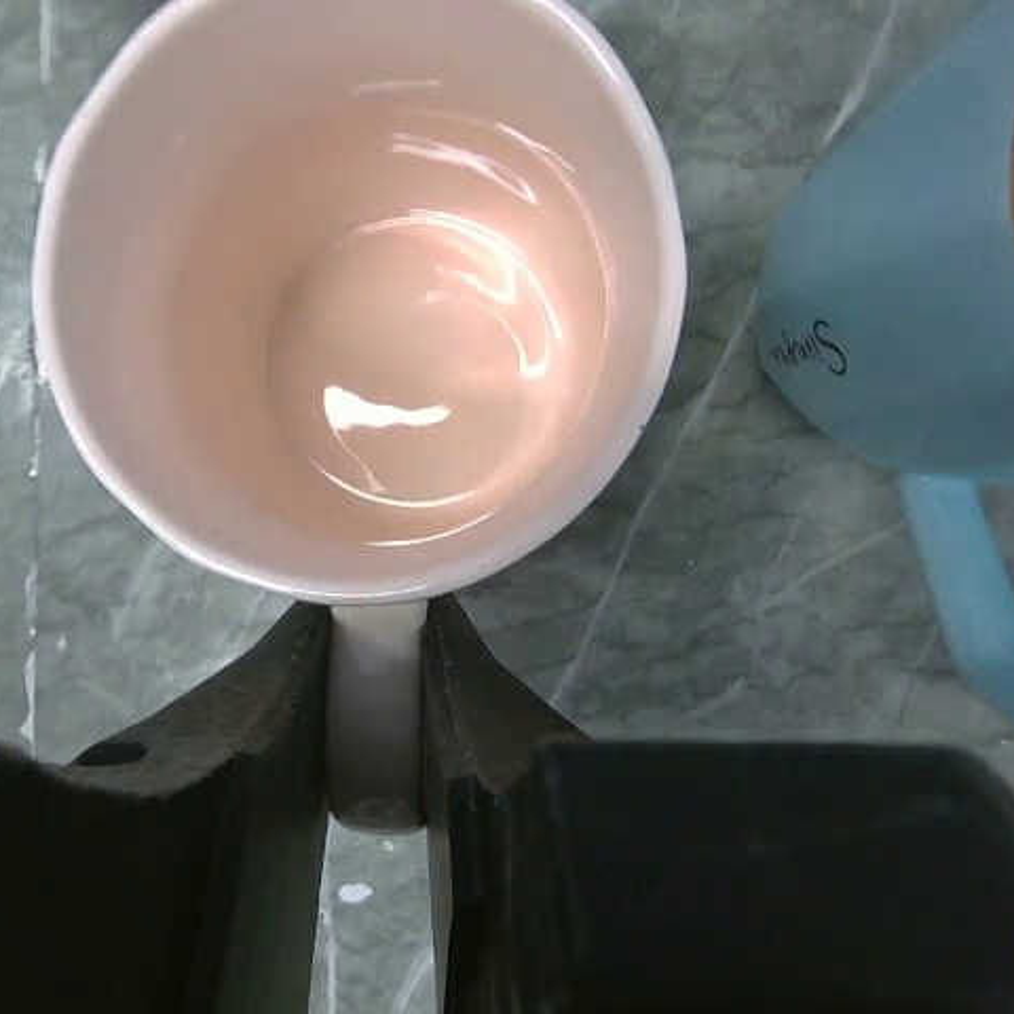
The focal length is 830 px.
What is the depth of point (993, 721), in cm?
19.6
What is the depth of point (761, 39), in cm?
19.0
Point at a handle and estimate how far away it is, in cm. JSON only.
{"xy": [987, 632], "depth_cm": 13.7}
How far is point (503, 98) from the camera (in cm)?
12.6
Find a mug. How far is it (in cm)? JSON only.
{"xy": [358, 284], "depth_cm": 18.1}
